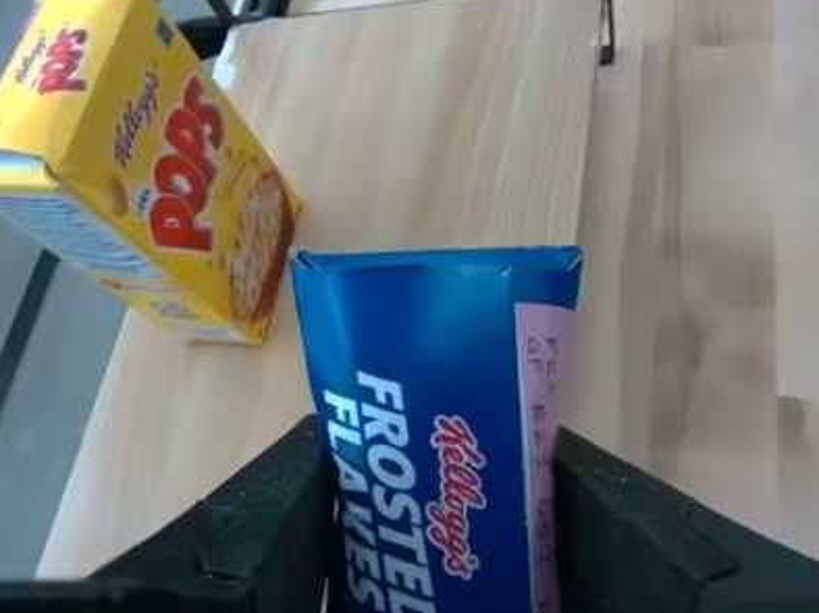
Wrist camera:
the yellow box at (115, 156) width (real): 8 centimeters
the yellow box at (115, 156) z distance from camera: 20 centimeters
